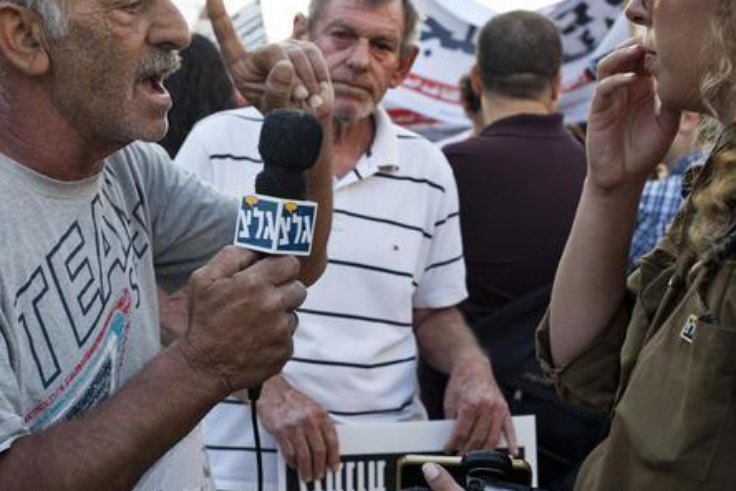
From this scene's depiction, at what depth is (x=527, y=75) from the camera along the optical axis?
4.44m

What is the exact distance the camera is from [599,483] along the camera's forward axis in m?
1.81

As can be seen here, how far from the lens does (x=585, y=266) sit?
230 centimetres

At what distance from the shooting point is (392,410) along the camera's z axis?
3570 mm

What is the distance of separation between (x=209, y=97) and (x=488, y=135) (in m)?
1.22

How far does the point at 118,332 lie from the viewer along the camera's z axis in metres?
2.34

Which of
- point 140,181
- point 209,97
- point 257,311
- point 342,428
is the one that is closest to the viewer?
point 257,311

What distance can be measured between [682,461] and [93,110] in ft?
4.09

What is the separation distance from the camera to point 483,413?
3446mm

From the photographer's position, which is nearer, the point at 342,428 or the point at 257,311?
the point at 257,311

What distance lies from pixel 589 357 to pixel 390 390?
1337 millimetres

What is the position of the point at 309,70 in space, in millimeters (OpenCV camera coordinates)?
(-129, -382, 2707)

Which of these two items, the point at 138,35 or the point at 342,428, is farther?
the point at 342,428

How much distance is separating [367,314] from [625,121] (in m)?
1.34

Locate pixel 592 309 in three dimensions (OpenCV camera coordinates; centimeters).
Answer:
(41, 12, 227)

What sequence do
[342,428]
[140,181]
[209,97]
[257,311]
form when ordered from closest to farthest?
[257,311]
[140,181]
[342,428]
[209,97]

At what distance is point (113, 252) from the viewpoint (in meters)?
2.37

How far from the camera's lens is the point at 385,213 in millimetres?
3597

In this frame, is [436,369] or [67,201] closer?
[67,201]

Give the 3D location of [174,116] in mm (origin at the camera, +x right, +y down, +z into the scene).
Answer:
(-760, -506, 4862)

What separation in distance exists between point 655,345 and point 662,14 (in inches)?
19.8

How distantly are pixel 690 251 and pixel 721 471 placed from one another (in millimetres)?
341

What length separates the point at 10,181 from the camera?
2.15 metres
